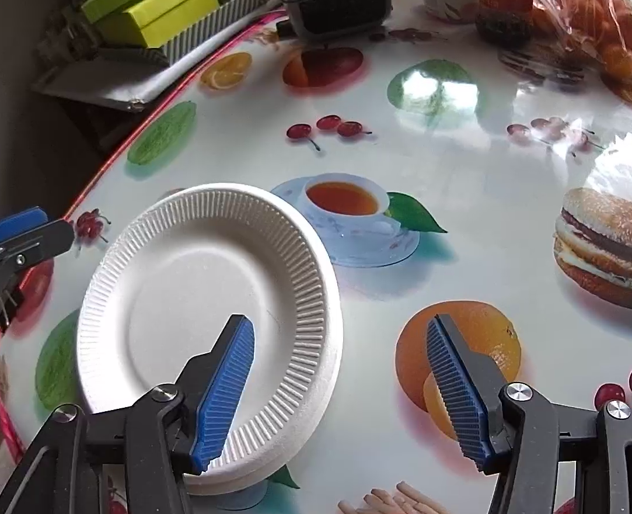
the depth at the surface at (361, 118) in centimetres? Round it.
27 centimetres.
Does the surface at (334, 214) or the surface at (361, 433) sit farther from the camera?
The surface at (334, 214).
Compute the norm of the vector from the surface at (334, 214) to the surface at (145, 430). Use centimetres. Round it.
18 centimetres.
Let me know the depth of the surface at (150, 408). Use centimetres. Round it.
7 centimetres.
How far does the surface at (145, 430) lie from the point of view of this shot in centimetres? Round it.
7 centimetres.
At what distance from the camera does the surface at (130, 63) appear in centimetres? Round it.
50 centimetres.
